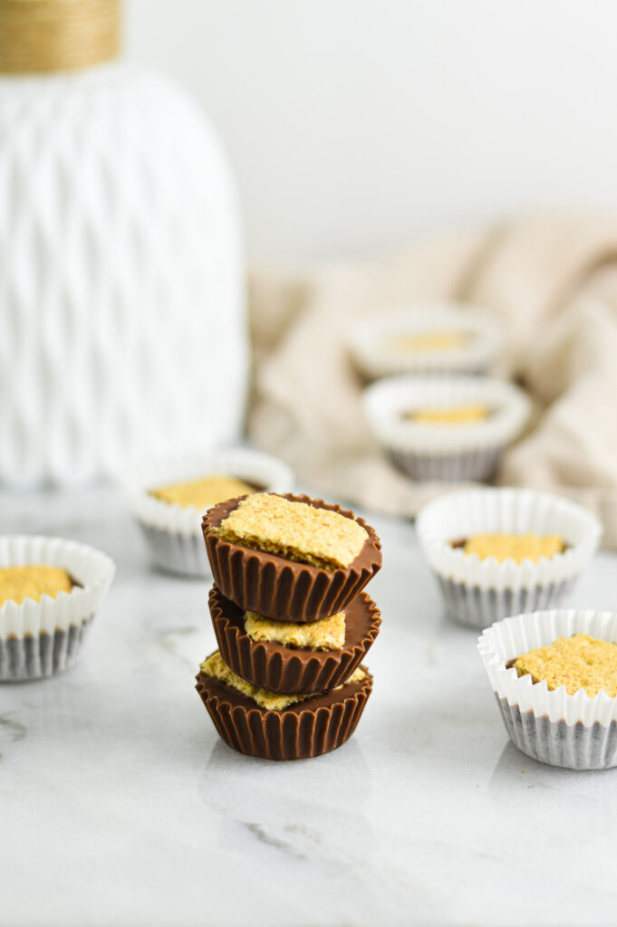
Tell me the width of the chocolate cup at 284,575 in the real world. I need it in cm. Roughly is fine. ~4 centimetres
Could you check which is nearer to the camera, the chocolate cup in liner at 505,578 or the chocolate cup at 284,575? The chocolate cup
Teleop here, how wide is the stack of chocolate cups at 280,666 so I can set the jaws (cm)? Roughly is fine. ~4 centimetres
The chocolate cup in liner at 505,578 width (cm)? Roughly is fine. ~5 centimetres
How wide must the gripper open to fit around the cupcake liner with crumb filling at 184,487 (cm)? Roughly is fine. ~5 centimetres
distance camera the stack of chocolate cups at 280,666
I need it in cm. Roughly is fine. ~44 centimetres
